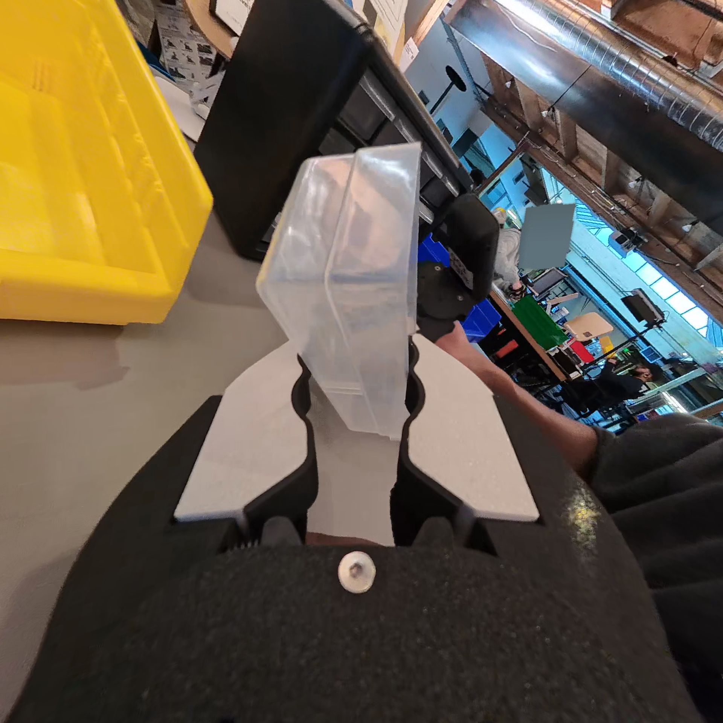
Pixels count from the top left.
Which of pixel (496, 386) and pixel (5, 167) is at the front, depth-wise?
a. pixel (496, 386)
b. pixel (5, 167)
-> b.
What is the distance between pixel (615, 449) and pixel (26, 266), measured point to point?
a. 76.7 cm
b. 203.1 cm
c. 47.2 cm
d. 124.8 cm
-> c.
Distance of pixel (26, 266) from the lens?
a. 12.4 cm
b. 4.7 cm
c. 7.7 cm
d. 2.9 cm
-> a.
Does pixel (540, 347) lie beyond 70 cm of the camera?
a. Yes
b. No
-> a.
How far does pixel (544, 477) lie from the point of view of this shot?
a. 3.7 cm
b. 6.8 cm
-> b.
